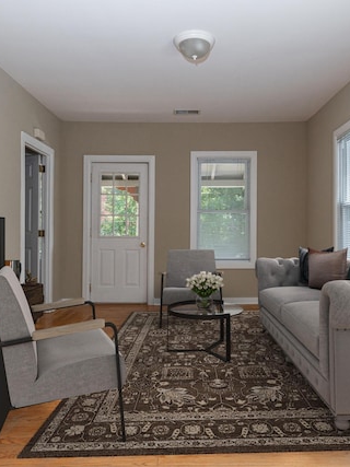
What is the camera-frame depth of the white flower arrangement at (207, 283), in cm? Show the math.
Edge pixels: (186, 284), (223, 284)
Physical size parallel to the image plane ≈ 33.8 cm
Size in pixels = 223 − 186 = 37 px
Focal length ≈ 400 px
Distance = focal length × physical size ÷ size in pixels = 400 × 33.8 ÷ 37 = 365.4 cm
